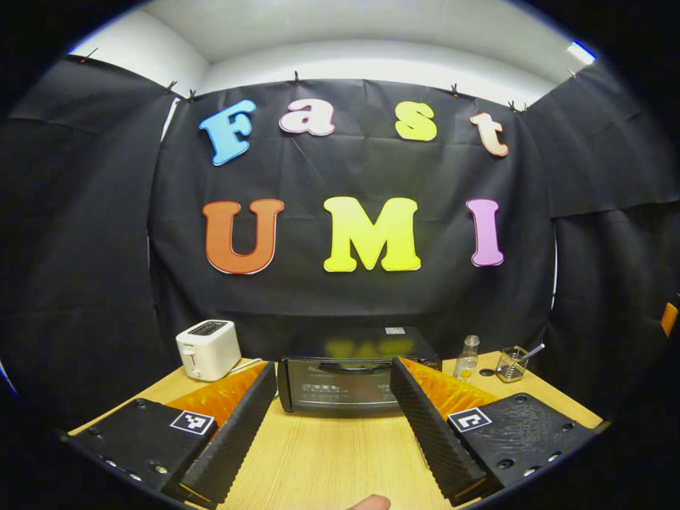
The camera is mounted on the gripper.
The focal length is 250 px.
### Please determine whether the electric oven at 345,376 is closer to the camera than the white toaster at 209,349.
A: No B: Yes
B: Yes

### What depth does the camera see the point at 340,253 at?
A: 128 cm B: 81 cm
B: 81 cm

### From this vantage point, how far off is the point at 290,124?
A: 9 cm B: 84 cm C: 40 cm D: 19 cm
B: 84 cm

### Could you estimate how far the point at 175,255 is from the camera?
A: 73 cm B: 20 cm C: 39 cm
A: 73 cm

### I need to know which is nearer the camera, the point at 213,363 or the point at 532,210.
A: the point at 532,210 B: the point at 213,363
B: the point at 213,363

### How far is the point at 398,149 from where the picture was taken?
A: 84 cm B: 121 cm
A: 84 cm

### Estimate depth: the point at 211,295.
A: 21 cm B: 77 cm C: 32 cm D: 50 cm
B: 77 cm

